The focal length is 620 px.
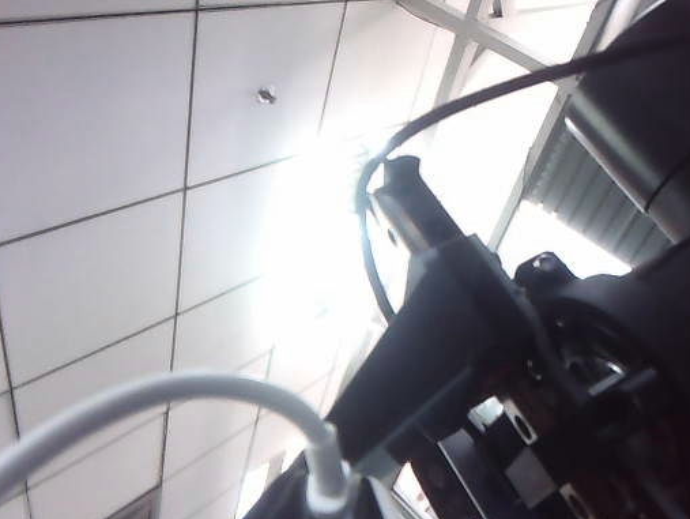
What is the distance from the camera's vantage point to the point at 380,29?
1.657 meters

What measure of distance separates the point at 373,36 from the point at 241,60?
415 millimetres

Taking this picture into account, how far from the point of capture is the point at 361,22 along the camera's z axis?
5.238 ft

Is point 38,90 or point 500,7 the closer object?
point 38,90

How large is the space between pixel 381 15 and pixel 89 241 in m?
0.927

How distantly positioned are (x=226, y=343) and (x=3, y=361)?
67.7cm

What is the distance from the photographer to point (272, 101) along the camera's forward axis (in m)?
1.563

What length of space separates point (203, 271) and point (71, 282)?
36.2 centimetres

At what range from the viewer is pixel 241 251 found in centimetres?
183.9

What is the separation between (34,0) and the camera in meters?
1.081

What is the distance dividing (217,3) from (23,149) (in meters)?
0.478

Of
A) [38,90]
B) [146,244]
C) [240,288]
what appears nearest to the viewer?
[38,90]

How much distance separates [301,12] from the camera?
4.778ft

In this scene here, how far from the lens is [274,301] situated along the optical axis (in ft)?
6.899

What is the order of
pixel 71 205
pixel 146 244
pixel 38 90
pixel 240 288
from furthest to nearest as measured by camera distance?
pixel 240 288 → pixel 146 244 → pixel 71 205 → pixel 38 90

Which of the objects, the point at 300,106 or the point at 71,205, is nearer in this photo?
the point at 71,205

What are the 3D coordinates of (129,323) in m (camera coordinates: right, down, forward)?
(-0.580, 0.172, 1.736)

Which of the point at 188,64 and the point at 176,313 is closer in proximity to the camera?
the point at 188,64

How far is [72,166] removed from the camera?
4.362 feet

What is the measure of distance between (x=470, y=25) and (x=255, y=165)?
0.670m

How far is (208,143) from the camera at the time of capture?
4.976ft

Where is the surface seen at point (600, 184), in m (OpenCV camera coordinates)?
(0.668, -0.195, 1.568)

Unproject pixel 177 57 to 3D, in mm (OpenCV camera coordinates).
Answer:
(-351, -425, 1325)
